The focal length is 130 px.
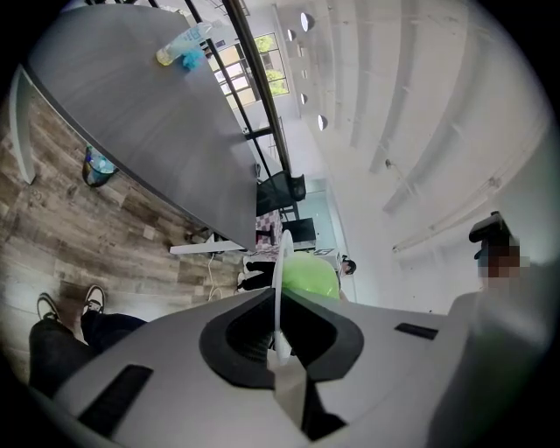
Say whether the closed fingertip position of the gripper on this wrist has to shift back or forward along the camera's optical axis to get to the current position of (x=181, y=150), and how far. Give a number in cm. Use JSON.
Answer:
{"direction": "forward", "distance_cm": 19.6}

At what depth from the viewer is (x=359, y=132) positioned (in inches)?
124.08

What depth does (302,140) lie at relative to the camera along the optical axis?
4.60 meters

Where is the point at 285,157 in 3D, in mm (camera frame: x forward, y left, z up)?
(1101, -59, 602)

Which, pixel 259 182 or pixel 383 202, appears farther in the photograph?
pixel 383 202

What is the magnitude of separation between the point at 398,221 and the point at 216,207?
12.503ft

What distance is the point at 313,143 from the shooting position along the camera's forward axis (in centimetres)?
453.1

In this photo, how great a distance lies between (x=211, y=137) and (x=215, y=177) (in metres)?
0.17

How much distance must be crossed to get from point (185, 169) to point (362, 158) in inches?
177.70

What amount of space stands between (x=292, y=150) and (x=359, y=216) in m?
3.32

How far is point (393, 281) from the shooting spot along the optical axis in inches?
104.92

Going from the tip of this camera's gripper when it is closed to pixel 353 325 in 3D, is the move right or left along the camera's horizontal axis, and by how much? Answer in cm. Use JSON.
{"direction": "right", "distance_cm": 3.0}

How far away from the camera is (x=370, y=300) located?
299.2cm

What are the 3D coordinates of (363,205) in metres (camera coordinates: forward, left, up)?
(3.526, -2.516, 0.602)

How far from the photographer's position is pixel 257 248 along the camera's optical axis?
1429mm

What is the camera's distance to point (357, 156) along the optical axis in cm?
350.4

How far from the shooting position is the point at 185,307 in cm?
87.6

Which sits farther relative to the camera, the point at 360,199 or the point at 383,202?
the point at 360,199

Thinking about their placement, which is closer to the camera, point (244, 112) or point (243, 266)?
point (244, 112)

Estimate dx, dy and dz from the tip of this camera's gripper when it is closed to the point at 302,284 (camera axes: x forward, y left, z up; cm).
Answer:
(0.1, -1.3, 0.0)

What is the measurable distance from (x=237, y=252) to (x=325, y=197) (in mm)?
3737

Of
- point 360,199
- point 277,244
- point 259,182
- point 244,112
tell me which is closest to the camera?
point 244,112

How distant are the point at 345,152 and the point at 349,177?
900 mm

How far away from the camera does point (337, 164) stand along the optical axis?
4169mm

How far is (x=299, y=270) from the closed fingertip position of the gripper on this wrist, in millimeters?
17

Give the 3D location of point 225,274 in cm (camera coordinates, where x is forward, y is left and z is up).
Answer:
(152.1, 66.6, -60.9)

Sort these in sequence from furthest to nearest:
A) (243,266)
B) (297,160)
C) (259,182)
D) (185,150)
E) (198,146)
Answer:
(297,160)
(243,266)
(259,182)
(198,146)
(185,150)
